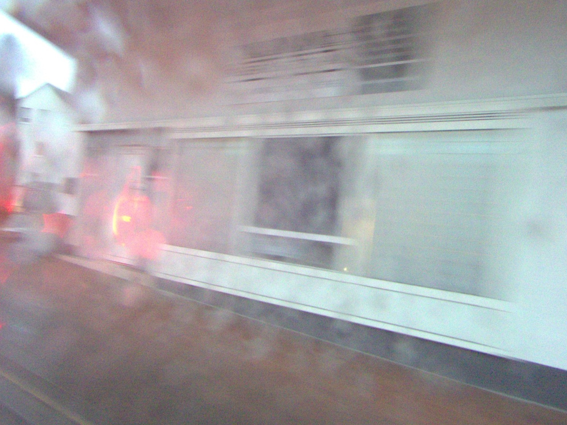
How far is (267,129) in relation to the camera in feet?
16.7

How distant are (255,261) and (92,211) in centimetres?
407

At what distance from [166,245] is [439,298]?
4.14 m

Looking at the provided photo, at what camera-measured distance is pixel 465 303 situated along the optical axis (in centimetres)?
358

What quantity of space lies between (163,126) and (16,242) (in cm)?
533

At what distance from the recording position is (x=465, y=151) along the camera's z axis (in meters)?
3.78

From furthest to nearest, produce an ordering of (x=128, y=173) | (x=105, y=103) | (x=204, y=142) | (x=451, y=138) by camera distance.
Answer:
(x=105, y=103) > (x=128, y=173) > (x=204, y=142) > (x=451, y=138)

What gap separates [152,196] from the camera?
6444 millimetres

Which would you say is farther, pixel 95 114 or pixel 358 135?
pixel 95 114

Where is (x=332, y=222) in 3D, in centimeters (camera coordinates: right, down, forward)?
(61, 13, 451)

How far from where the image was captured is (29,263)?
695 centimetres

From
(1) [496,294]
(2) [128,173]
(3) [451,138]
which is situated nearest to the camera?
(1) [496,294]

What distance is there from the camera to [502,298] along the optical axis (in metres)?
3.40

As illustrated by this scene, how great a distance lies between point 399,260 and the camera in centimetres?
399

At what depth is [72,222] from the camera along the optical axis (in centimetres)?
742

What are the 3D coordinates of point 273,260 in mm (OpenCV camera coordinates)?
(-124, 622, 4890)

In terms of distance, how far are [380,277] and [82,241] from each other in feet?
19.8

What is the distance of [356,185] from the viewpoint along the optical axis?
4.35 m

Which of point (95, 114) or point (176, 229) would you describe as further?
point (95, 114)

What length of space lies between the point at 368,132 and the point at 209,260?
284 cm

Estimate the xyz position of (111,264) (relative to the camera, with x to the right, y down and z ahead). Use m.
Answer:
(-3.10, 0.92, 6.88)

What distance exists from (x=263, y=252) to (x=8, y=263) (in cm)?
491

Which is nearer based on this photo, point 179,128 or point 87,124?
point 179,128
